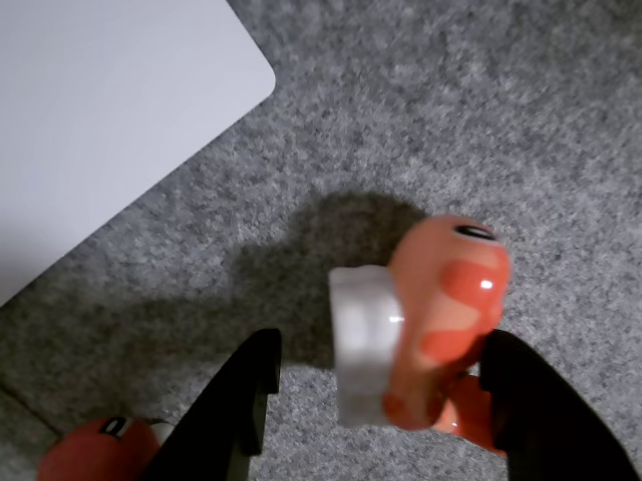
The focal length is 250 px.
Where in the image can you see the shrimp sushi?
[425, 321]

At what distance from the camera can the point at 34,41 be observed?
0.259 feet

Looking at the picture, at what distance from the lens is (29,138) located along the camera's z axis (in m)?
0.09
